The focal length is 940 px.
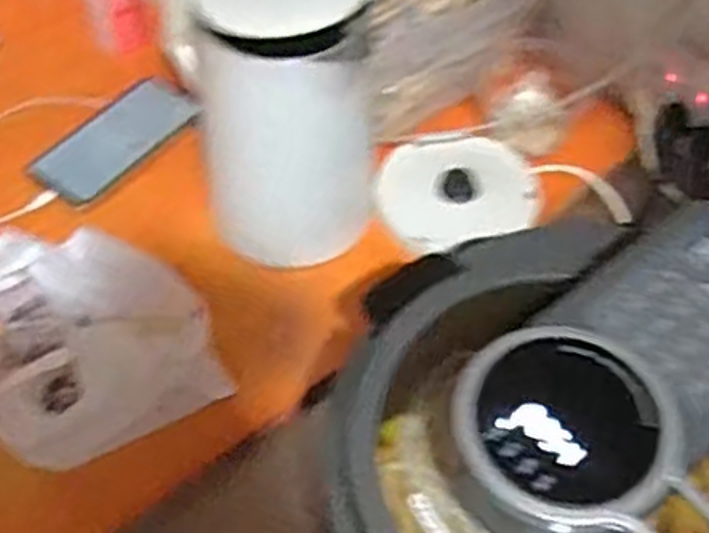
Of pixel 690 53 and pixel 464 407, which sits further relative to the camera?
pixel 690 53

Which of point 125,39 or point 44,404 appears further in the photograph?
point 125,39

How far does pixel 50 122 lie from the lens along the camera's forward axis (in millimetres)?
910

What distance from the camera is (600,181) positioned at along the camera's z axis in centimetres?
90.9

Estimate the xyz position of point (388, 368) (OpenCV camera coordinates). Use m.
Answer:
(0.021, 0.064, 0.586)

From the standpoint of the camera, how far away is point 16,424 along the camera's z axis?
72.2cm

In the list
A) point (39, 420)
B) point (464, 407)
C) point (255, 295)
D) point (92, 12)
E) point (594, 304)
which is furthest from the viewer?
point (92, 12)

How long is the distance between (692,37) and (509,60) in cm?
18.9

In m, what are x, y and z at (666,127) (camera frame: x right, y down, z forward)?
(0.301, -0.135, 0.892)

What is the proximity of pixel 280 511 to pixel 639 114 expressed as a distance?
1.660 feet

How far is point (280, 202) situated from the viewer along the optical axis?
2.678ft

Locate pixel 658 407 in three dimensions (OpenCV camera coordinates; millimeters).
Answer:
(163, 75, 493)

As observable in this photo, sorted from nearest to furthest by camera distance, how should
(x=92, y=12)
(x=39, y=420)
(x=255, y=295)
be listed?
(x=39, y=420), (x=255, y=295), (x=92, y=12)

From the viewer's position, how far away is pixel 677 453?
48.1 cm

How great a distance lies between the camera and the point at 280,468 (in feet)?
2.455

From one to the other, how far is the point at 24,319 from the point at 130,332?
0.296 feet

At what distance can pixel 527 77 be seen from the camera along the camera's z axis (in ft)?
3.130

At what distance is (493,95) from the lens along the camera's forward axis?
37.18 inches

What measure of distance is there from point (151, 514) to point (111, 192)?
1.051ft

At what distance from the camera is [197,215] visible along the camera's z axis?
880mm

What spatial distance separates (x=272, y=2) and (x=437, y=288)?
245 millimetres

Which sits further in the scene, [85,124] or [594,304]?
[85,124]

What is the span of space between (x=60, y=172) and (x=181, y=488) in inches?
13.32
